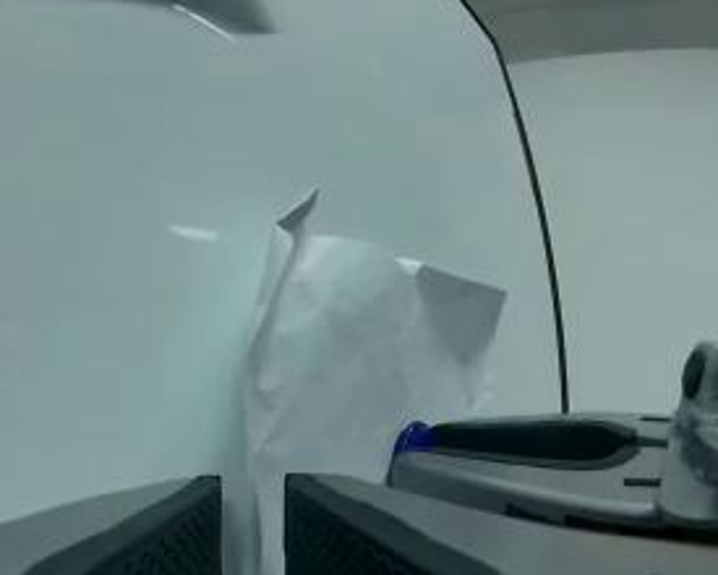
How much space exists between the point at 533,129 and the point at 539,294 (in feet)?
4.456

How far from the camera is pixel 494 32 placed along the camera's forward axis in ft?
5.746

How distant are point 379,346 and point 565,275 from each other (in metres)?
1.325

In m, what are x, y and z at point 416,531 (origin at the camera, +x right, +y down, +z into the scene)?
(0.014, 0.052, 0.079)

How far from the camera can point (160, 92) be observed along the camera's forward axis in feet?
0.367

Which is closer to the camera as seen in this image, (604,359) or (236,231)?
(236,231)

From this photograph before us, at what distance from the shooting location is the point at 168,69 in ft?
0.380

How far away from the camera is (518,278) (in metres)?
0.369

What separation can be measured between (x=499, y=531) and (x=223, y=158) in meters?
0.135

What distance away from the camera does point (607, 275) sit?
1.268 metres

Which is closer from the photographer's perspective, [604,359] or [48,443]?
[48,443]

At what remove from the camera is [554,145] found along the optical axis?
1.470 metres

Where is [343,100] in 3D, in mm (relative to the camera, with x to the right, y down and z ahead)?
(-5, -98, 198)

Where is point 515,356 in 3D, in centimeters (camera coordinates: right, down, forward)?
(12.8, 5.5, 32.4)

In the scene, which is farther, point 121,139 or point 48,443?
point 121,139

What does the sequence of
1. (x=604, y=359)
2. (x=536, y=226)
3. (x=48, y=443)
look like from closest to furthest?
(x=48, y=443)
(x=536, y=226)
(x=604, y=359)

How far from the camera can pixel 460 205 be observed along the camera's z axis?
0.945ft

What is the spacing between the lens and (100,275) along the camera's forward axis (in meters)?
0.088

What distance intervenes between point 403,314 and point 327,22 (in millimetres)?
172

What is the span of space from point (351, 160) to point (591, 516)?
6.65 inches

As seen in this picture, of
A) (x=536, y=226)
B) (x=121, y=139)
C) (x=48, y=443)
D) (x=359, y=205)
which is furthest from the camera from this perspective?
(x=536, y=226)

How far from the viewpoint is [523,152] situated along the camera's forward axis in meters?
0.524

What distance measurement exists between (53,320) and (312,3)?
0.218m
